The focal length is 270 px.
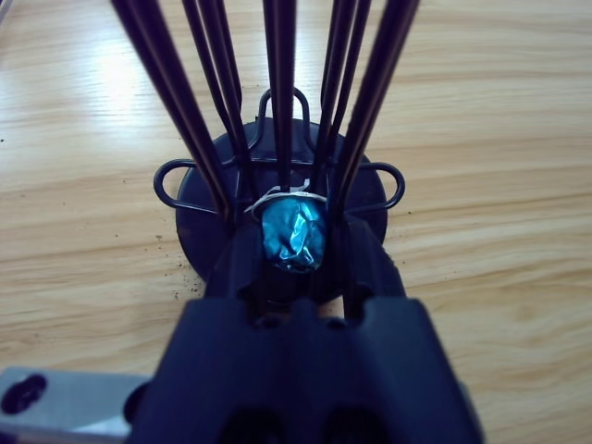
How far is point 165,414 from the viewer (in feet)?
0.152

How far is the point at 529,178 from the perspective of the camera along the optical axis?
170mm

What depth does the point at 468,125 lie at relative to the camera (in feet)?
0.591

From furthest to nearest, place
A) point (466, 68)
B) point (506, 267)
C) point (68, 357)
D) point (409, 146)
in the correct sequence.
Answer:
point (466, 68) → point (409, 146) → point (506, 267) → point (68, 357)

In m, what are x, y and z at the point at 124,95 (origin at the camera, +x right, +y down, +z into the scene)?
(-0.111, -0.086, 0.169)

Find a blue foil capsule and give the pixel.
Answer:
(291, 223)

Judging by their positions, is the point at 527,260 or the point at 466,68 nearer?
the point at 527,260

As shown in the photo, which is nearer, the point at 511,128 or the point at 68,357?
the point at 68,357

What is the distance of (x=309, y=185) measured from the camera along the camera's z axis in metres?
0.136

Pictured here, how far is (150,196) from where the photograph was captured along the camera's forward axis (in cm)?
14.9

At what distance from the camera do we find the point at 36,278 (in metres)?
0.130

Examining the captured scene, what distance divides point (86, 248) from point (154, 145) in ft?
0.218

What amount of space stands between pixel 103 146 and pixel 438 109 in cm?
21.0

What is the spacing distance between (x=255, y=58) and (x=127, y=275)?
0.158 meters

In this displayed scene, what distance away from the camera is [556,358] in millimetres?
135

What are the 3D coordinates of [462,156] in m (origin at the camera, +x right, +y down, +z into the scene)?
(0.100, -0.049, 0.172)

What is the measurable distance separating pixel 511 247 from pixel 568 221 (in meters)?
0.046

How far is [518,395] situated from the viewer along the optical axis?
12.8cm
